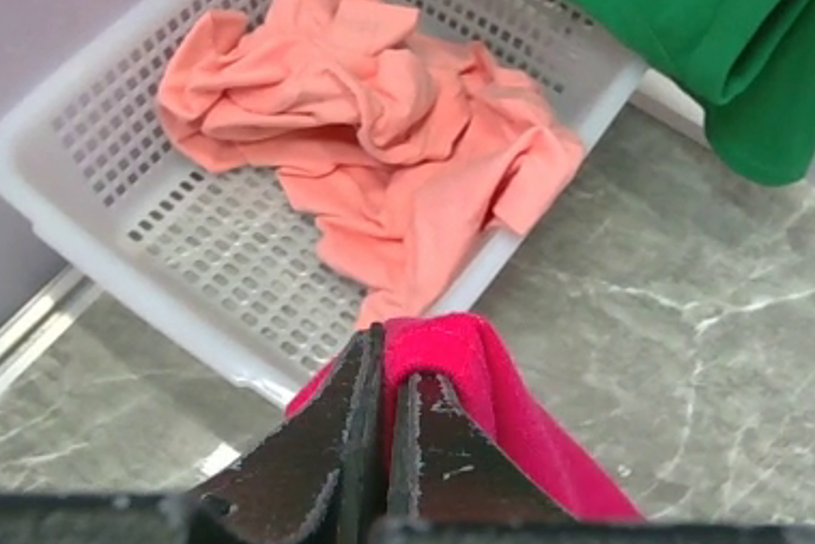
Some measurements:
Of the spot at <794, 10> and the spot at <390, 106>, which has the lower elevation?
The spot at <390, 106> is lower.
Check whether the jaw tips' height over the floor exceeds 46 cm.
No
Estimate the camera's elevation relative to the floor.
The camera is at 49.9 cm.
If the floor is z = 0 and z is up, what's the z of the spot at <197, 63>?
It's 7.0 cm up.
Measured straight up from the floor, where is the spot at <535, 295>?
Its height is 0.0 cm.
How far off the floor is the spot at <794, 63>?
Its height is 16.0 cm.
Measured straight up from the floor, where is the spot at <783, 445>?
It's 0.0 cm up.
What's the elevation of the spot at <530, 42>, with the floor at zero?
Its height is 4.3 cm.
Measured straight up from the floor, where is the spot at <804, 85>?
It's 15.1 cm up.
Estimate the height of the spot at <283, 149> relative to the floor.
Its height is 2.4 cm.
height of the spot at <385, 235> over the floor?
Its height is 3.0 cm.
